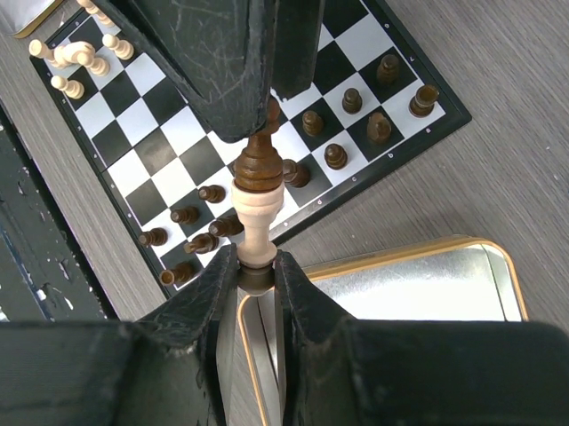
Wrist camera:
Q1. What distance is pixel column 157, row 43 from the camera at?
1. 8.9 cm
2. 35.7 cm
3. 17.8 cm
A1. 1

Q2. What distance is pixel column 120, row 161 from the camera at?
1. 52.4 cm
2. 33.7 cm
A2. 2

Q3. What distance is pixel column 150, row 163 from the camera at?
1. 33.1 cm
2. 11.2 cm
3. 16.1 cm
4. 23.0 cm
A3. 1

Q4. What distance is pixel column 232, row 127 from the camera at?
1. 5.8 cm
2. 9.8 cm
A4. 2

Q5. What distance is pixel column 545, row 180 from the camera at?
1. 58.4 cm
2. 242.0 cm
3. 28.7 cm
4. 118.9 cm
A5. 3

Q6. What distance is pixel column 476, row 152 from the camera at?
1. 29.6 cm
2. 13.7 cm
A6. 1

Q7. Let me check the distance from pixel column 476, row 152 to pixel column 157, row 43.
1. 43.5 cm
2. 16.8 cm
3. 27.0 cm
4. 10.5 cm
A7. 3

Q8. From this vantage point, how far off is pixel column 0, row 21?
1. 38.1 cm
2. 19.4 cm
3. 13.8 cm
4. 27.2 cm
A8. 1

